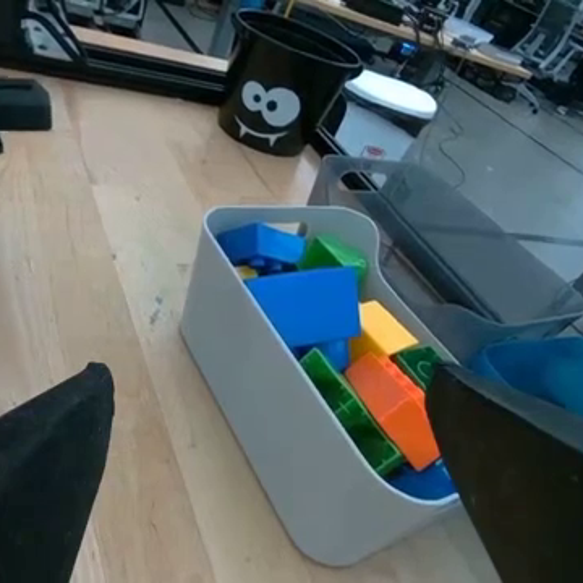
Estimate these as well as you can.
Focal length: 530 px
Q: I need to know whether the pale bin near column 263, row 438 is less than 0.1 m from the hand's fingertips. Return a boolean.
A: false
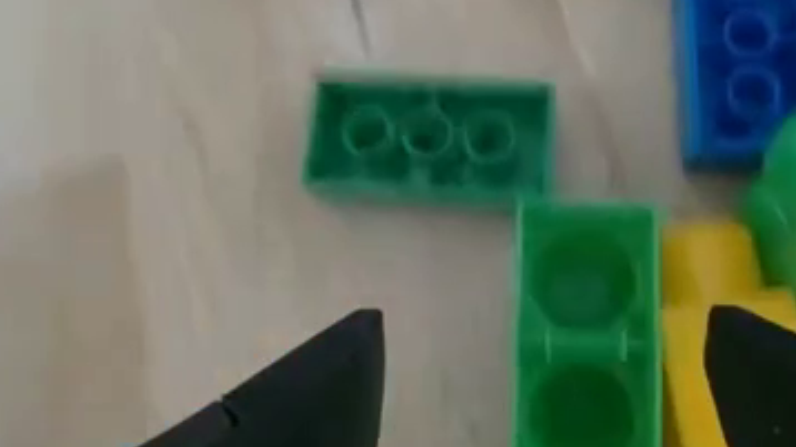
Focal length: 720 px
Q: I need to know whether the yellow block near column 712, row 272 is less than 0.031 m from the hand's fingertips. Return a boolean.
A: false
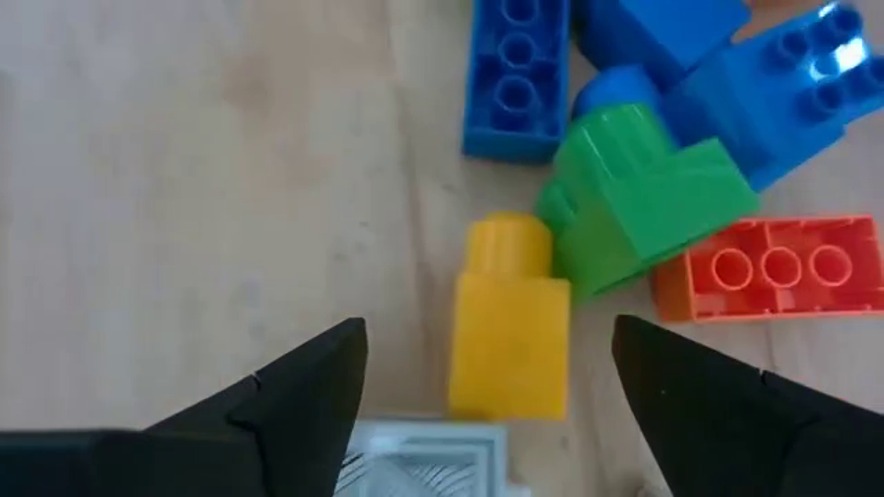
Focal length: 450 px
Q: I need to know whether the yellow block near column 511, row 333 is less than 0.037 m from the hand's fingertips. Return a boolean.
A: true
